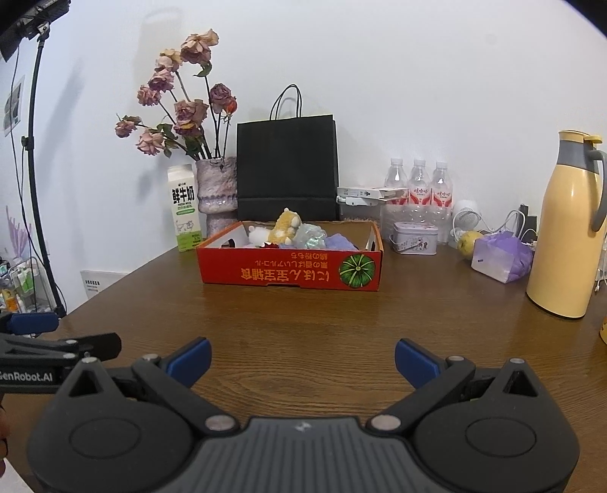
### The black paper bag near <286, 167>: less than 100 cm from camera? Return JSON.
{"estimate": true}

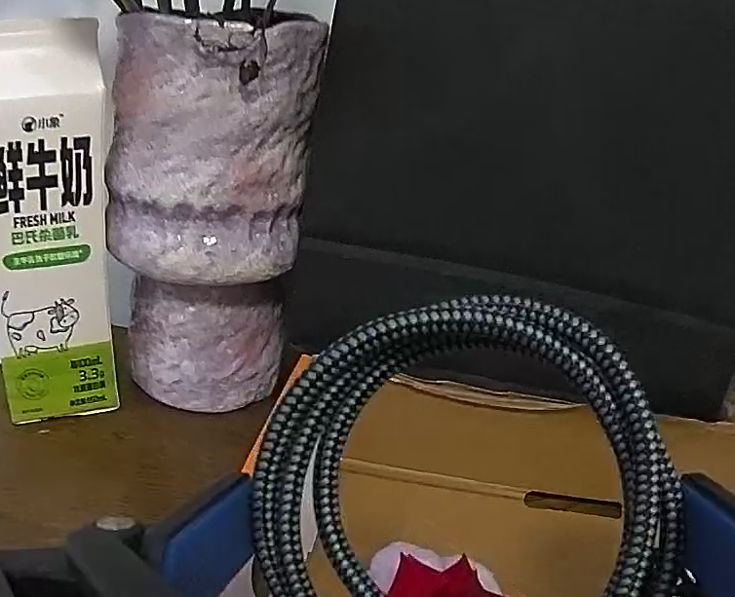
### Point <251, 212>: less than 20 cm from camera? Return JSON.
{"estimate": false}

